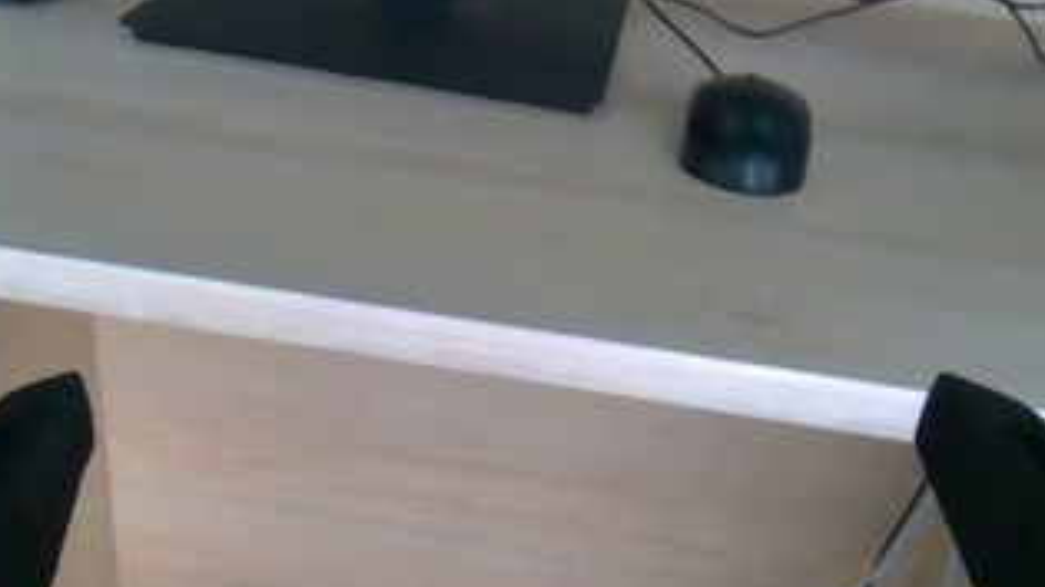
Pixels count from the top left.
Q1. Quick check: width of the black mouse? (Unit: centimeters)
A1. 4.8 centimeters

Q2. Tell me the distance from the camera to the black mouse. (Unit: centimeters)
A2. 42.0 centimeters

